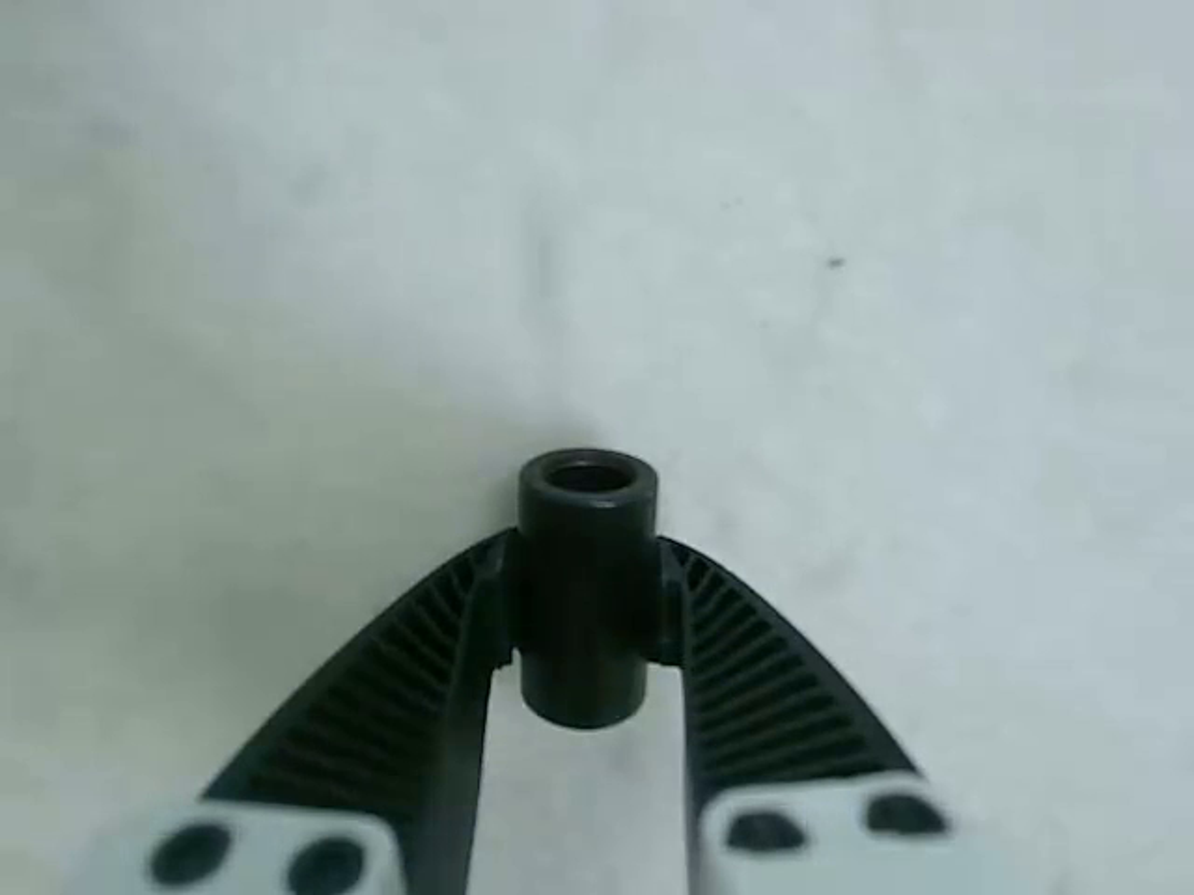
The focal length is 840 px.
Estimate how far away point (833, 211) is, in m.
0.14
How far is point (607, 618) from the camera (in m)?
0.13
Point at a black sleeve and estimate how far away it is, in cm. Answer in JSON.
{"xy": [592, 506], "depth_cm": 11.9}
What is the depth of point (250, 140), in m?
0.13
